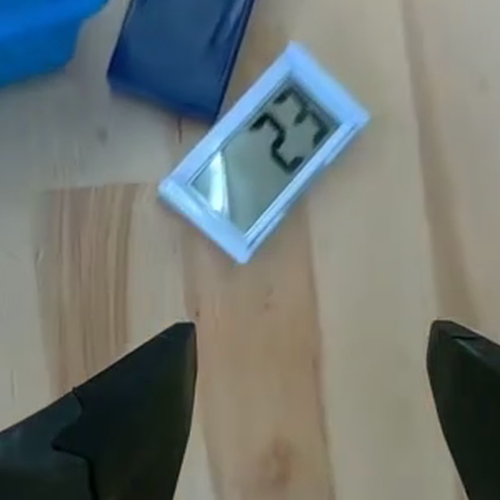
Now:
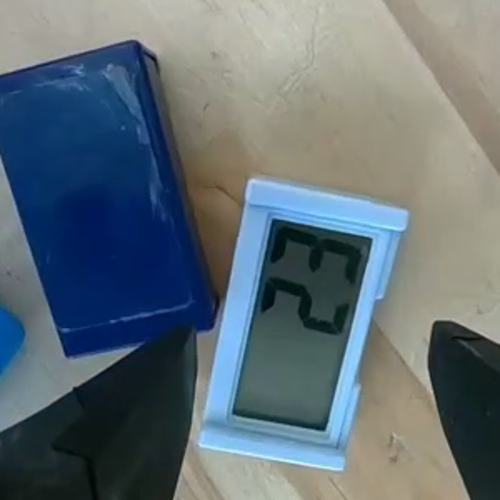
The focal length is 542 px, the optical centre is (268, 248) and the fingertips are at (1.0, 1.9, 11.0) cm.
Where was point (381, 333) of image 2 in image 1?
[308, 201]
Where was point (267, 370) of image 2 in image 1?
[230, 170]
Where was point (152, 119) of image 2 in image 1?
out of view
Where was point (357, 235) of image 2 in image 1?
[332, 118]
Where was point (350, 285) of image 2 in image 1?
[312, 147]
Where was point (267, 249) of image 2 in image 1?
[275, 93]
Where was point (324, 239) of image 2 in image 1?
[311, 109]
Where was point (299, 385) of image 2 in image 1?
[244, 191]
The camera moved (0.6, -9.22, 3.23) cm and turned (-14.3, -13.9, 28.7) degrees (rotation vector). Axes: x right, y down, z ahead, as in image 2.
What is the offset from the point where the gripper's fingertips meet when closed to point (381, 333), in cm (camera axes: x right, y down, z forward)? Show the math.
In image 1: (308, 201)
Lens distortion: small
Corrected for the turn = (308, 201) rotated by (14.3, 13.9, -28.7) degrees = (380, 9)
Parallax in y = 9 − 333 = -324 px
Pixels from centre = 9 − 248 = -239 px
Depth = (focal length × move down − pixels from centre × move ahead) ÷ parallax = (542 × (-9.22) − (-239) × 3.23) ÷ (-324) = (-4997.24 − (-771.97)) ÷ (-324) = -4225.27 ÷ (-324) = 13.0 cm
Right of the camera = (x − centre x) × depth ÷ focal length = (381 − 268) × 13.0 ÷ 542 = 2.7 cm
Down from the camera = (y − centre y) × depth ÷ focal length = (333 − 248) × 13.0 ÷ 542 = 2.0 cm
Offset = (right, down, depth) − fingertips = (2.7, 2.0, 13.0) − (1.0, 1.9, 11.0) = (1.7, 0.1, 2.0) cm
Between the fingers? no
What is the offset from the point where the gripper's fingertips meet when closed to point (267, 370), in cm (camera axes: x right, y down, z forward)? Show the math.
In image 1: (230, 170)
Lens distortion: small
Corrected for the turn = (230, 170) rotated by (14.3, 13.9, -28.7) degrees = (289, 25)
Parallax in y = 25 − 370 = -345 px
Pixels from centre = 25 − 248 = -223 px
Depth = (focal length × move down − pixels from centre × move ahead) ÷ parallax = (542 × (-9.22) − (-223) × 3.23) ÷ (-345) = (-4997.24 − (-720.29)) ÷ (-345) = -4276.95 ÷ (-345) = 12.4 cm
Right of the camera = (x − centre x) × depth ÷ focal length = (267 − 268) × 12.4 ÷ 542 = 0.0 cm
Down from the camera = (y − centre y) × depth ÷ focal length = (370 − 248) × 12.4 ÷ 542 = 2.8 cm
Offset = (right, down, depth) − fingertips = (0.0, 2.8, 12.4) − (1.0, 1.9, 11.0) = (-1.0, 0.9, 1.4) cm
Between the fingers? maybe
